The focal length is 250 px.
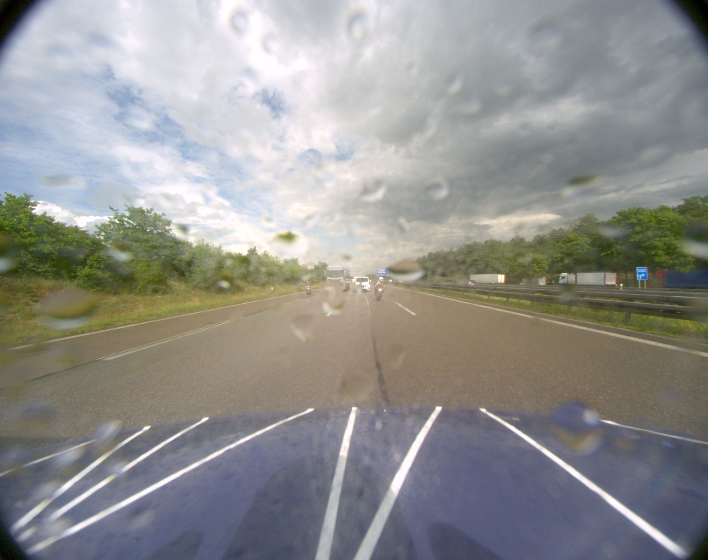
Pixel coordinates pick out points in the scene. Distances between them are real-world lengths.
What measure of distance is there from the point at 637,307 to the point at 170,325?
1689 cm

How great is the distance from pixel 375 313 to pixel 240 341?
6788 millimetres

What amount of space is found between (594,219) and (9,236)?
116 metres

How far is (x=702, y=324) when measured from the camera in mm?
5369

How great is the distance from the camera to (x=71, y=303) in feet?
45.8

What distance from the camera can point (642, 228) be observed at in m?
31.0

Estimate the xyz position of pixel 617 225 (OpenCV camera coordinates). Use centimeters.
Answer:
(3393, -740, 3214)

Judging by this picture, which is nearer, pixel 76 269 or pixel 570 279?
pixel 76 269

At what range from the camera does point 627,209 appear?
107 ft

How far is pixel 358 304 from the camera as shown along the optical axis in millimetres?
16597

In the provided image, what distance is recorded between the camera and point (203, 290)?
25.8 meters

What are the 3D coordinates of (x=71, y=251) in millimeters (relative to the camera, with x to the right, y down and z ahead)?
(-16995, -1883, 14903)

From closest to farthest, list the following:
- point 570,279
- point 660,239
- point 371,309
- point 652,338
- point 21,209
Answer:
point 652,338
point 371,309
point 21,209
point 660,239
point 570,279

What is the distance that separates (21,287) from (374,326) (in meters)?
18.2

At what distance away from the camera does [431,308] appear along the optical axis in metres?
13.3

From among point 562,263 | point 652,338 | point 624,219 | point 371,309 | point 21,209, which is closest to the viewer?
point 652,338

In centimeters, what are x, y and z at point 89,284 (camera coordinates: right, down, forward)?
(-1673, 12, 1567)

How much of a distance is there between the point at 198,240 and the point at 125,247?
259 inches

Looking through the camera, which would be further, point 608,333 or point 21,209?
point 21,209

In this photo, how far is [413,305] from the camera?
14916 mm

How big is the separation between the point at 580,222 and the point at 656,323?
3886 inches

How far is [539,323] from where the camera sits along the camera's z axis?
8285 mm
